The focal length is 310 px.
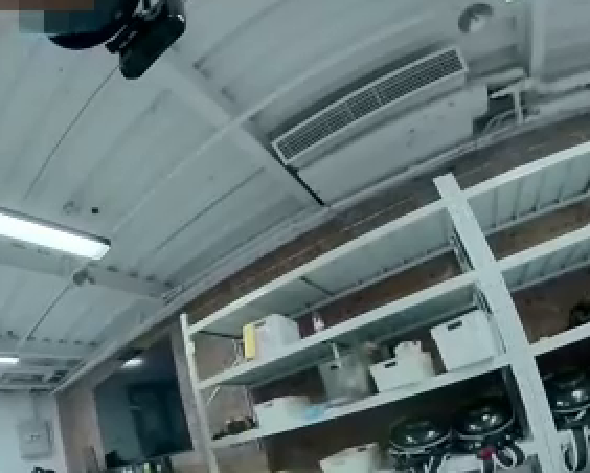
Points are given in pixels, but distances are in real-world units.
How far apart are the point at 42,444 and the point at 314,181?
6073 millimetres

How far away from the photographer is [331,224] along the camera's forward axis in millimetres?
2747

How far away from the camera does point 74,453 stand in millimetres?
3798

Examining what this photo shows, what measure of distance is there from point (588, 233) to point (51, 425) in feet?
24.04

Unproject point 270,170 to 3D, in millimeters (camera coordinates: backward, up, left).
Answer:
(-2422, 482, 174)

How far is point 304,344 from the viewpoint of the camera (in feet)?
5.62

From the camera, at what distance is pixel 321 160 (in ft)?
7.37

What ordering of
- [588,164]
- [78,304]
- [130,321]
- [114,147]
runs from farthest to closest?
[130,321], [78,304], [114,147], [588,164]

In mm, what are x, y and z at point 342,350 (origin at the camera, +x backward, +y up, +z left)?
(-1981, -742, -312)

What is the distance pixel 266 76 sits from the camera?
203.3 centimetres

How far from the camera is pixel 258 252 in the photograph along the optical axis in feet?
9.63

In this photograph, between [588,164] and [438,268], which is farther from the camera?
[438,268]

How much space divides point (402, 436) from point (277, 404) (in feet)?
2.53

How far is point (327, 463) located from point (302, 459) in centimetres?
80.7

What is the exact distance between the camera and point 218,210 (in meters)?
2.89

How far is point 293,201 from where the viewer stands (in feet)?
9.96

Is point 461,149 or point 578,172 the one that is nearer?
point 578,172

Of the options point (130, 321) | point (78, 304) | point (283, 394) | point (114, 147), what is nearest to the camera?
point (114, 147)

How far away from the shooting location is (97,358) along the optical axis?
3938 mm

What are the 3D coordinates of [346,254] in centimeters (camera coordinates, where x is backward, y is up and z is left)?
(-184.0, -9.5, -29.4)

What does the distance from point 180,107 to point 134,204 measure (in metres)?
0.93

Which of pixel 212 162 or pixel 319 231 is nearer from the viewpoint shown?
pixel 212 162

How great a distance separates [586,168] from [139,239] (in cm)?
342.8
